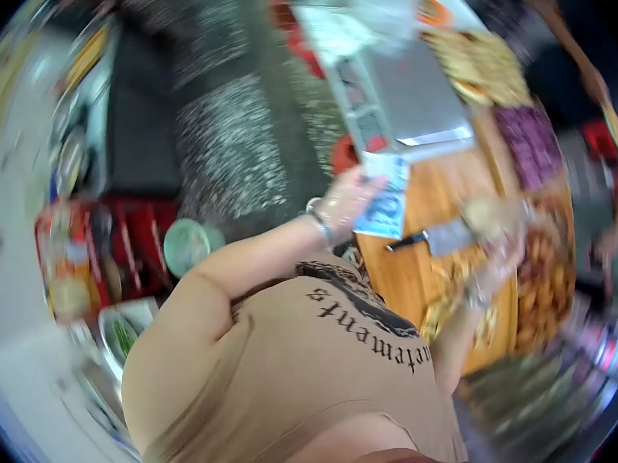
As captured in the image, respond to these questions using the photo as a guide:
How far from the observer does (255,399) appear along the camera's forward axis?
129 millimetres

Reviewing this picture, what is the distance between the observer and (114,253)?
35.93 inches

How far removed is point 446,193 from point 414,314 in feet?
1.182

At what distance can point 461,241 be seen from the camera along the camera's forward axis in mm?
577

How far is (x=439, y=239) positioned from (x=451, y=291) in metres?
0.168

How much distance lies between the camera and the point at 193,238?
1.195 meters

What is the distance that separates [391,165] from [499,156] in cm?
52.5

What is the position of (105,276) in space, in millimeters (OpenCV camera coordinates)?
(-932, 203, 773)

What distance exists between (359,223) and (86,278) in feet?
3.788

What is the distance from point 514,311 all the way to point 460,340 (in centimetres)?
49.0

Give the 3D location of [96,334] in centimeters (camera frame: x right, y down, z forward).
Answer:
(-92.0, 44.3, 63.5)

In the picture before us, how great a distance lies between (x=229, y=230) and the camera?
148.8cm

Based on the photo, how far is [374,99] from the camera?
54.2cm

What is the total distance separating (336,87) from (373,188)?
1.462ft

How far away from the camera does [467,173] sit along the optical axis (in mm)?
557

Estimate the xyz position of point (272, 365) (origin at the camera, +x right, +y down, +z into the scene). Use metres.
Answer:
(-0.027, 0.100, 0.155)

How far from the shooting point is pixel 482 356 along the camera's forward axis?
567mm

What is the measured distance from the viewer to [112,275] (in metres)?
0.808
